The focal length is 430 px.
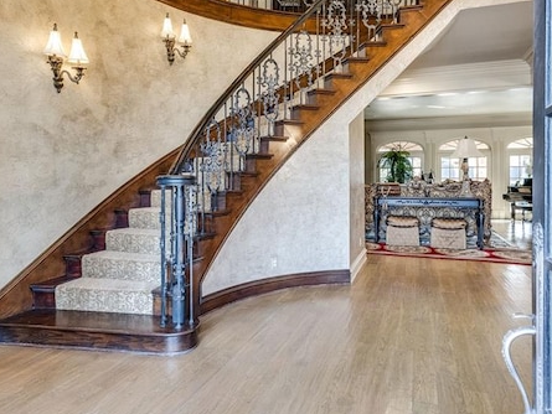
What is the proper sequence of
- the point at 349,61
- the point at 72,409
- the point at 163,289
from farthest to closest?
the point at 349,61
the point at 163,289
the point at 72,409

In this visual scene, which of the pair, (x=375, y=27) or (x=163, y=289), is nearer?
(x=163, y=289)

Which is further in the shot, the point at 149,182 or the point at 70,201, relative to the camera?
the point at 149,182

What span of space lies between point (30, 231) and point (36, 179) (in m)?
0.42

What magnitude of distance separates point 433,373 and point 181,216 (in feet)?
6.19

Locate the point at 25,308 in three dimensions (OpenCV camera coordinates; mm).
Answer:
(-1935, 777, 3390)

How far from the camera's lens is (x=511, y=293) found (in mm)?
4432

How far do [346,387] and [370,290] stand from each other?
2174 mm

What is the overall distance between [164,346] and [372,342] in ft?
4.71

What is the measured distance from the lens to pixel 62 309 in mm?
3457

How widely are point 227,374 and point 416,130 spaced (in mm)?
11816

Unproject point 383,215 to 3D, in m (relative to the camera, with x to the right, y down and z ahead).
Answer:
(1.95, 0.14, 7.86)

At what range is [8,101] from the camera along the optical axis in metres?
3.16

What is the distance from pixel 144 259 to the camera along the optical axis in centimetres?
366

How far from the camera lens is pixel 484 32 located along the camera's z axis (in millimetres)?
5117

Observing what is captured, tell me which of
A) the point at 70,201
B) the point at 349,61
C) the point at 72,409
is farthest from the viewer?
the point at 349,61

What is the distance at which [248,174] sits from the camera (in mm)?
4116

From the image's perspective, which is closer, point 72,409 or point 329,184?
point 72,409

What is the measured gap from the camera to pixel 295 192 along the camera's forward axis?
460cm

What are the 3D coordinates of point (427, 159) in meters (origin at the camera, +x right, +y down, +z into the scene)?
(4.60, -1.46, 13.14)

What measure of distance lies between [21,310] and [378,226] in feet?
19.4

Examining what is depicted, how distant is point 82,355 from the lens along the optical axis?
2.93 meters

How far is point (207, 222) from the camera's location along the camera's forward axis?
3.79 meters
